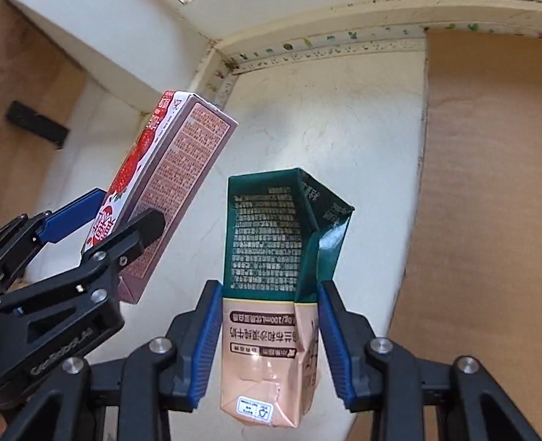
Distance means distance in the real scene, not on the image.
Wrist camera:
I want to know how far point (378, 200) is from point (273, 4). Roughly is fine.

220 millimeters

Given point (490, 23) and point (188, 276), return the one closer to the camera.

point (490, 23)

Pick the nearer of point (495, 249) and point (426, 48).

point (495, 249)

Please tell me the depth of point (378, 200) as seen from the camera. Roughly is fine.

207 millimeters

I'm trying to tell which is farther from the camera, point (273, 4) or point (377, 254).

point (273, 4)

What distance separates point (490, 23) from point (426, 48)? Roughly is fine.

70 millimeters

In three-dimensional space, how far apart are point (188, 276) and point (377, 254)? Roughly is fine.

182 millimeters

